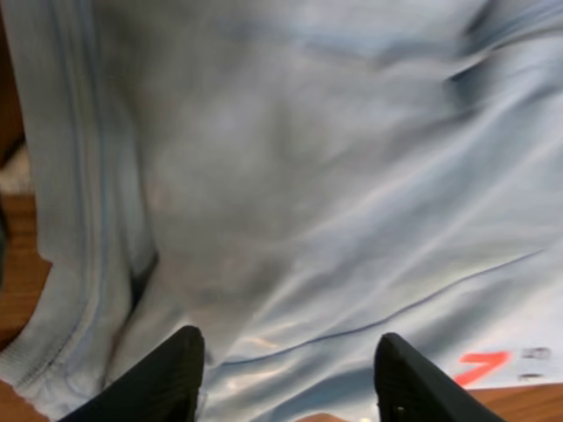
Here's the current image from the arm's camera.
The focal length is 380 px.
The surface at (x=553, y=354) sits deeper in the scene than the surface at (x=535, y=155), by 6.4 cm.
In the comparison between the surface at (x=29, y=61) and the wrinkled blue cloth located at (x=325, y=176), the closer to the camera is the surface at (x=29, y=61).
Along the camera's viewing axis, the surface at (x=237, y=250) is 16.1 cm out.
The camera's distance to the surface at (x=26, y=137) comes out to 12.9 cm.
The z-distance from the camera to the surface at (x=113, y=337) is 17.2 cm.
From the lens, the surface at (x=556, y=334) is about 21.8 cm away.
